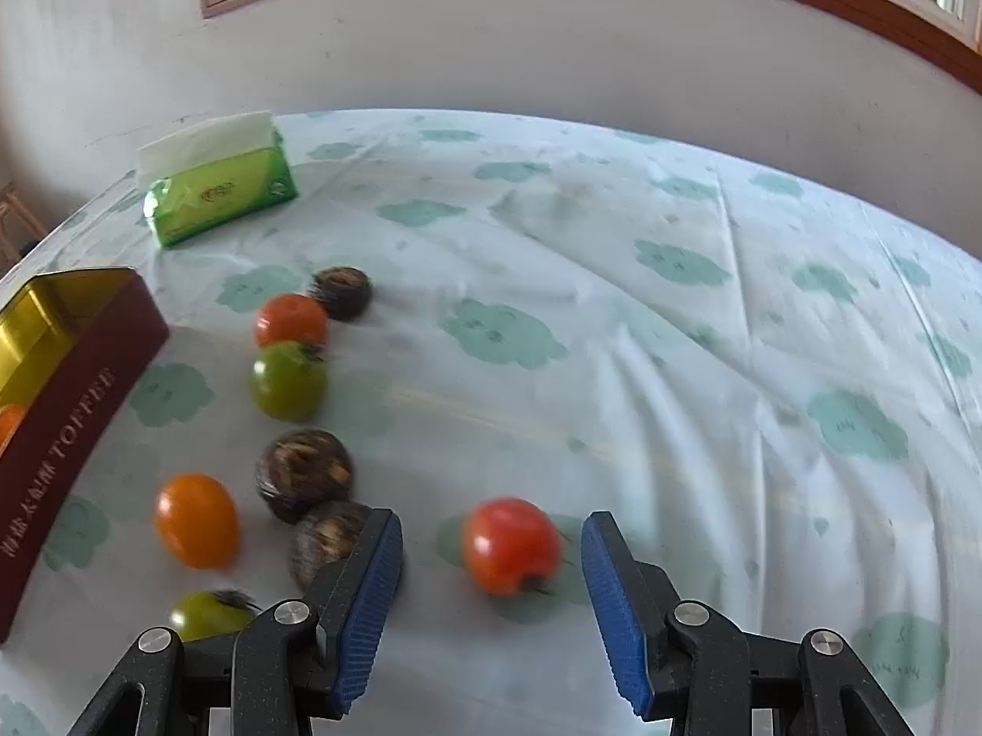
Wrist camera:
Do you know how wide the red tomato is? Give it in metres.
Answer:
0.033
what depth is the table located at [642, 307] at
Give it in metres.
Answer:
0.240
